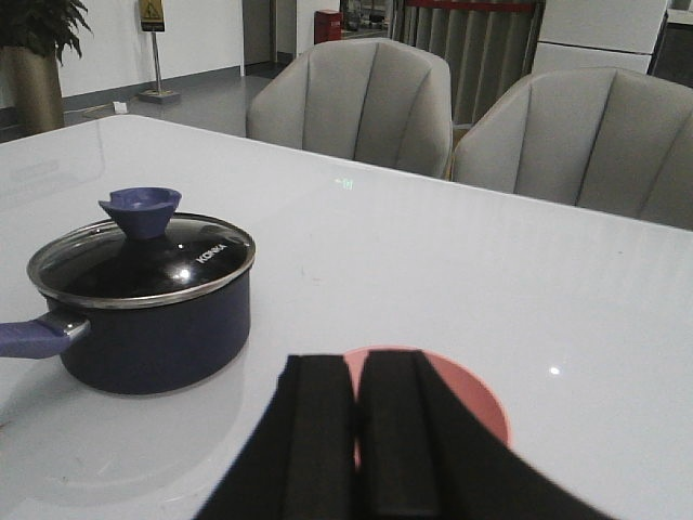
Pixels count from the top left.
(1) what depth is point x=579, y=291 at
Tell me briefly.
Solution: Point x=579, y=291 sits about 60.6 cm away.
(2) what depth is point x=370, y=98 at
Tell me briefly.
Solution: Point x=370, y=98 sits about 123.8 cm away.
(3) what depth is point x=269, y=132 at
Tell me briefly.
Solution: Point x=269, y=132 sits about 124.7 cm away.
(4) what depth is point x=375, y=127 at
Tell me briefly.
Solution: Point x=375, y=127 sits about 123.5 cm away.
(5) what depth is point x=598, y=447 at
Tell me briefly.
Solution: Point x=598, y=447 sits about 40.6 cm away.
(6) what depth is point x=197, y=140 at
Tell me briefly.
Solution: Point x=197, y=140 sits about 102.4 cm away.
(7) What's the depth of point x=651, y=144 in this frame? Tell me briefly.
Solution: Approximately 99.5 cm.
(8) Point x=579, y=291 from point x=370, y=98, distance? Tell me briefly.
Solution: Roughly 77.3 cm.
